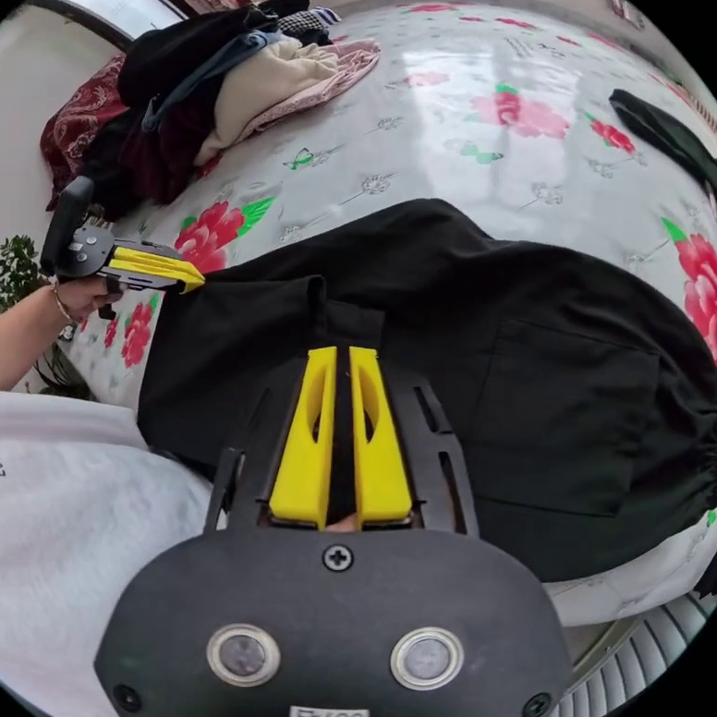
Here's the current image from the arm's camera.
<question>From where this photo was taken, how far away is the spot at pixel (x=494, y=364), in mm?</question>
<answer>206</answer>
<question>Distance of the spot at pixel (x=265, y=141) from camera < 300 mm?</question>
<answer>No.</answer>
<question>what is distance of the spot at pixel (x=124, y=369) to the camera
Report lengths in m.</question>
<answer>0.418</answer>
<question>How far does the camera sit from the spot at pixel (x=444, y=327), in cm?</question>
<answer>22.8</answer>
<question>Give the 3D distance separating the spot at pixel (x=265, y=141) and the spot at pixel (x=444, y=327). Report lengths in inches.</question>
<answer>21.6</answer>
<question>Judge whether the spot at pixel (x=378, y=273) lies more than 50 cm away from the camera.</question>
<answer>No.</answer>
